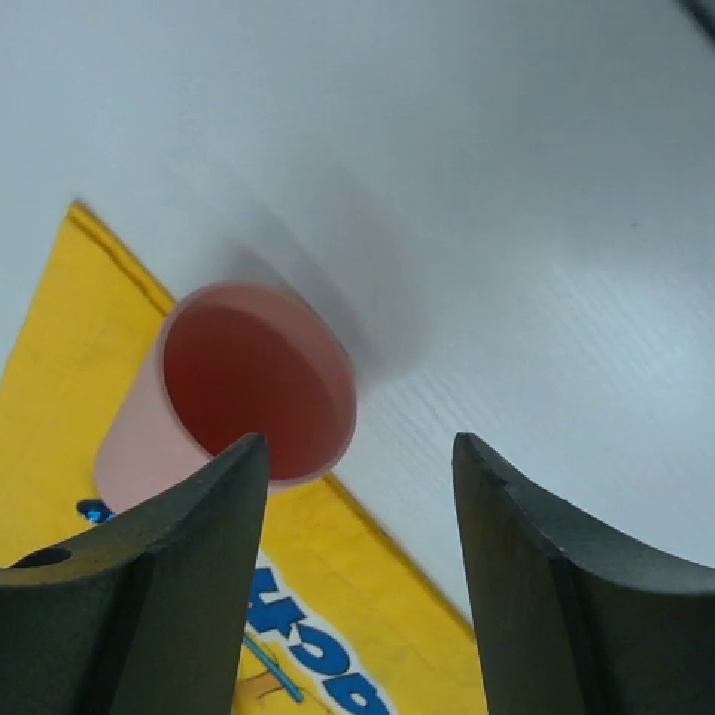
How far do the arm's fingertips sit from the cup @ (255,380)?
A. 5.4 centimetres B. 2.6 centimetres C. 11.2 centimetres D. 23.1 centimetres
C
